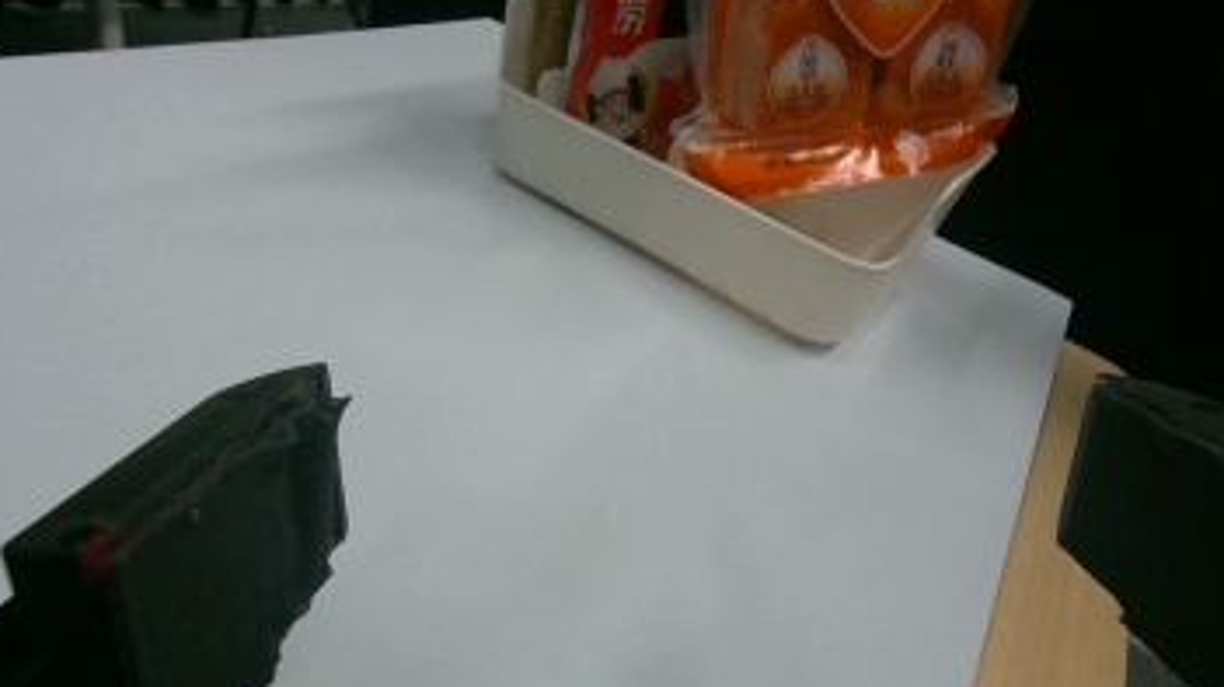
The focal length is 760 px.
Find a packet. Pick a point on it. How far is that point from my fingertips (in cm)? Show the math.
Where the fingertips would meet: at (695, 424), depth ≈ 11.4 cm
Packet: at (849, 43), depth ≈ 32.8 cm
Ahead = object depth − fingertip depth = 32.8 − 11.4 = 21.4 cm
Right of the fingertips ≈ 8.5 cm
Down from the fingertips ≈ -15.1 cm
Distance = √(ahead² + right² + down²) = √(21.4² + 8.5² + (-15.1)²) = 27.5 cm
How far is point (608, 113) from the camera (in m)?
0.374
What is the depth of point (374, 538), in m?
0.213
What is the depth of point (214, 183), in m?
0.331
